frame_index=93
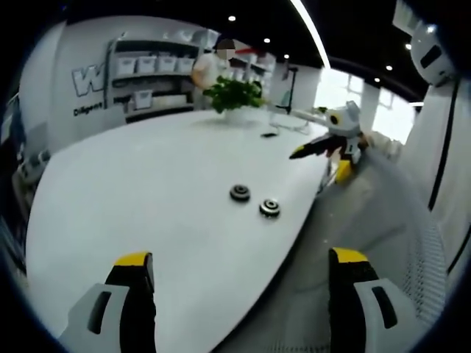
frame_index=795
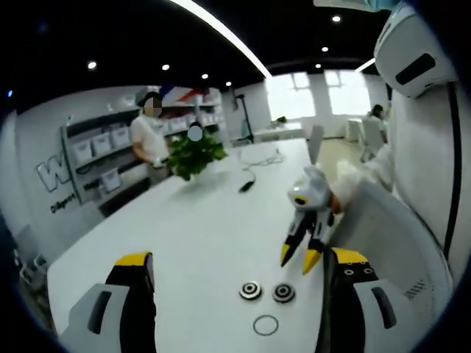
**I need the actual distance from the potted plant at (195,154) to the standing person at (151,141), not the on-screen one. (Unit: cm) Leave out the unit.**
92.0

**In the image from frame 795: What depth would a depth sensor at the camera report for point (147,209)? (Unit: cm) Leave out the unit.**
76.6

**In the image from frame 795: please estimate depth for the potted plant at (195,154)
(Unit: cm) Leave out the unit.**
79.4

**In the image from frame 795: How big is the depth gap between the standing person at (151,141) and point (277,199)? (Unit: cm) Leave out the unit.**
78.4

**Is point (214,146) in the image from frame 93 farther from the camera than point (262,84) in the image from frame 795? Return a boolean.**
false

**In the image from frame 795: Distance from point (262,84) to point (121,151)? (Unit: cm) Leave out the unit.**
470.7

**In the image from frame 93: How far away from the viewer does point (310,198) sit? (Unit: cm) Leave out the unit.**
36.4

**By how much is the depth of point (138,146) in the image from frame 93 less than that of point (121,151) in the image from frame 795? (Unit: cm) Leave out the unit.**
158.8

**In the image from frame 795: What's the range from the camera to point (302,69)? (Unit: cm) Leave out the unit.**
392.7

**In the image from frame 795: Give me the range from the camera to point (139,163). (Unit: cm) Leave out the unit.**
248.7

